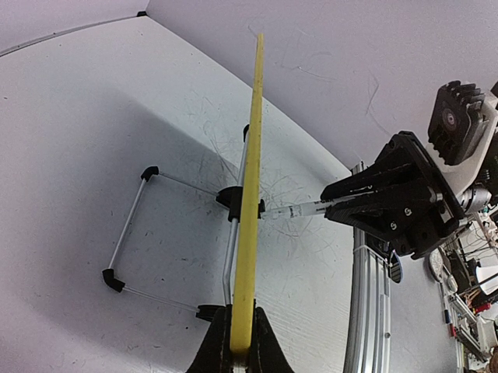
How far above or below the gripper's pointing line does the yellow strip sit in the in-hand camera? I need it in inches.
1.1 in up.

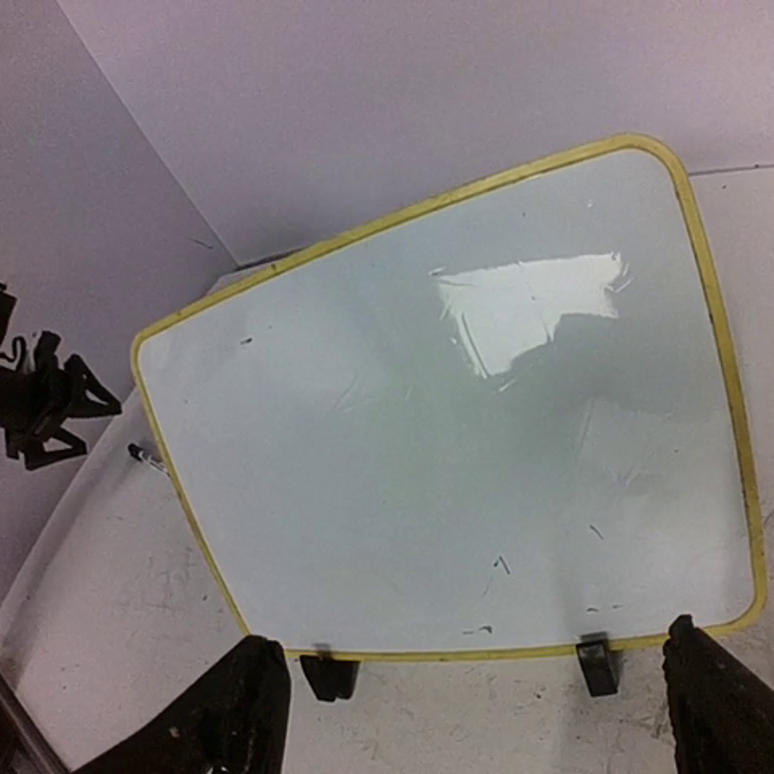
How far above or below the gripper's pointing line does the yellow strip sit in the in-hand camera? I need it in inches.
3.4 in up.

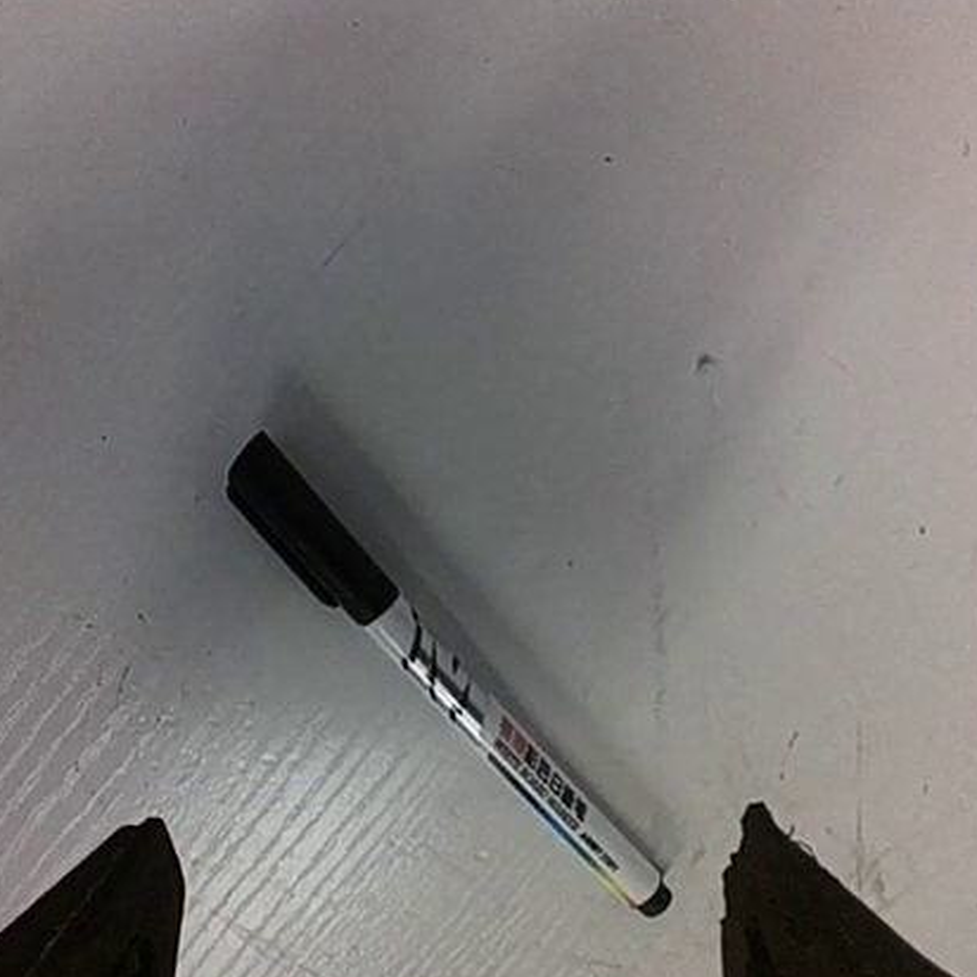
How far above or below the gripper's pointing line does the marker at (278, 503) sit in the in-hand camera? I need it in inches.
0.5 in up.

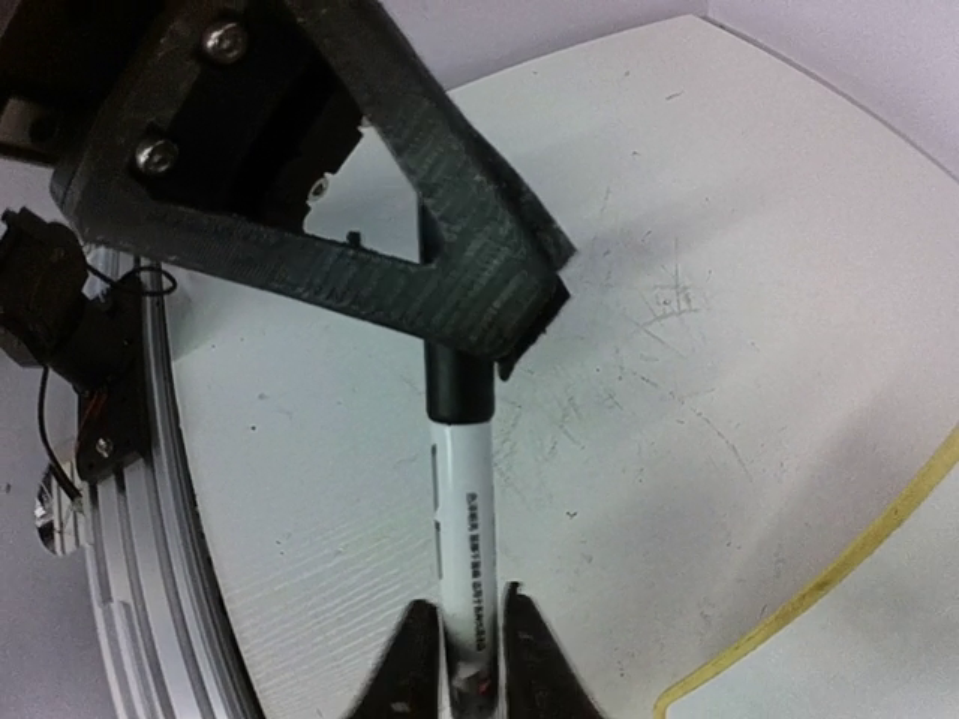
How far above or below the gripper's pointing line does the yellow strip sit in the in-hand camera? I need it in inches.
1.8 in down.

